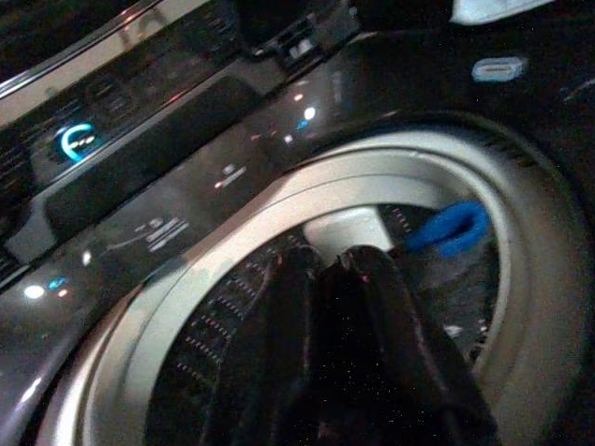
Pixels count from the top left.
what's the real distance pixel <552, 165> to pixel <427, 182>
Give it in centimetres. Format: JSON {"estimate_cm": 16.6}
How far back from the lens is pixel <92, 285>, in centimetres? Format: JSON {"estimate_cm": 34.5}
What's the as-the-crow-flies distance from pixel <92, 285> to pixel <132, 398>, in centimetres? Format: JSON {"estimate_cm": 13.6}
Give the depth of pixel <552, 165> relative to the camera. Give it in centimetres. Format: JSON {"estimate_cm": 24.9}
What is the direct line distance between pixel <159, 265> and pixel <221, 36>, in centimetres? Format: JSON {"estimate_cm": 22.5}
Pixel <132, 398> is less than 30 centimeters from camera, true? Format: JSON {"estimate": false}
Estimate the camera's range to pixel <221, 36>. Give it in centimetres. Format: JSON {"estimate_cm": 33.6}
